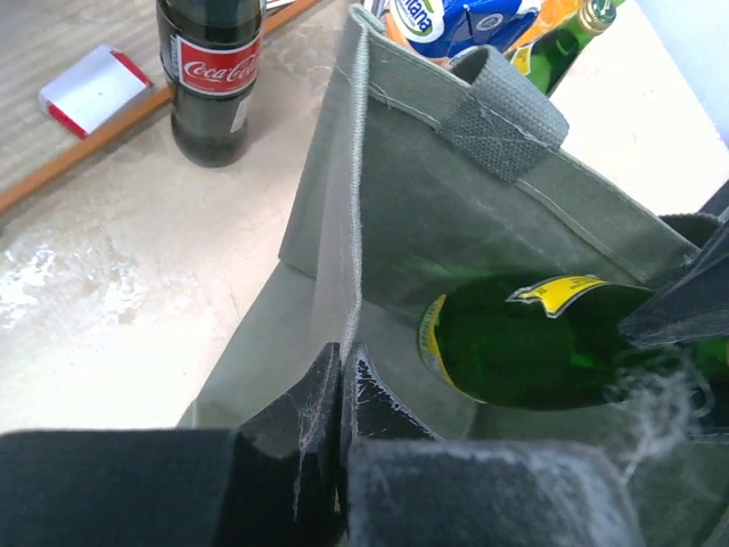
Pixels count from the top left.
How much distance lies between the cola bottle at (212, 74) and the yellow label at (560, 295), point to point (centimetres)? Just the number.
24.2
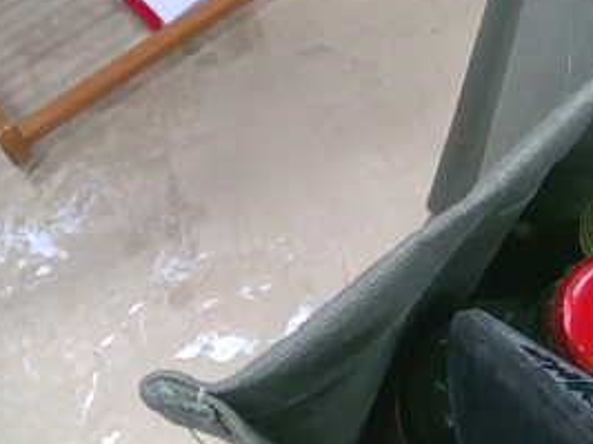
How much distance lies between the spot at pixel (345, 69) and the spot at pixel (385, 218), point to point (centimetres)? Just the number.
9.2
